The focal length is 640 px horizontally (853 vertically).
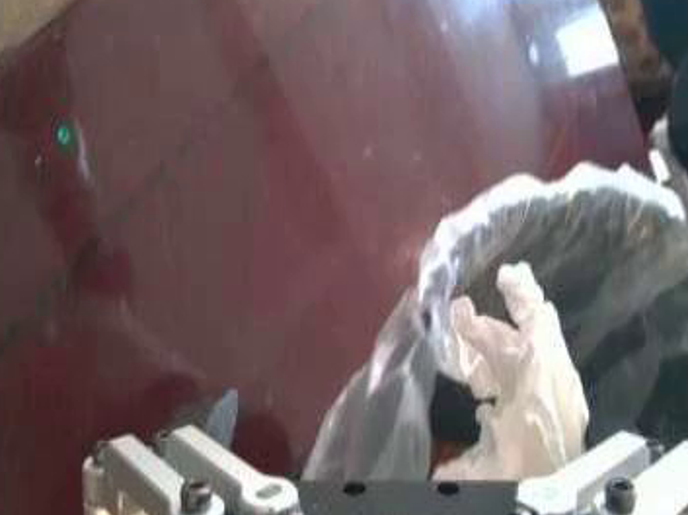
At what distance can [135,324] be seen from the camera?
0.448 meters

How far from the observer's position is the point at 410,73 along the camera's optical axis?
26.24 inches

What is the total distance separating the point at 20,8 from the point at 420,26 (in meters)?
0.588

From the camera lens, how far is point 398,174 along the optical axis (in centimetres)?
64.6

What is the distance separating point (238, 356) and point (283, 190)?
11.3 cm

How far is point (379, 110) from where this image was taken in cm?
63.2

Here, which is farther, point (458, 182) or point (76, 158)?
point (458, 182)

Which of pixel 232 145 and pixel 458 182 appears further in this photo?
pixel 458 182

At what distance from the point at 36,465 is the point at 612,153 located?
86.7cm

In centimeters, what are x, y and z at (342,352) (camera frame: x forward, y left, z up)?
(58.0, 0.1, -6.3)

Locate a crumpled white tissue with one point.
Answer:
[515,356]

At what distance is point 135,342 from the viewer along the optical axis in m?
0.448

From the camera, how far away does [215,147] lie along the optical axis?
0.500 meters

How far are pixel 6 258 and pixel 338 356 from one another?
0.921 feet

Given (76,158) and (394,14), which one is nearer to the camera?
(76,158)

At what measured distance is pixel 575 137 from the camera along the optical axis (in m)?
0.904

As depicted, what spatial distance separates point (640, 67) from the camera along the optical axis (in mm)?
1407

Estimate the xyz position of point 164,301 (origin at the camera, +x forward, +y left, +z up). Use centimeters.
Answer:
(46.4, 13.0, -2.3)

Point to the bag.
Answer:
(601, 235)

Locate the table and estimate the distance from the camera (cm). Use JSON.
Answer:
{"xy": [114, 172], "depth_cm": 44.3}
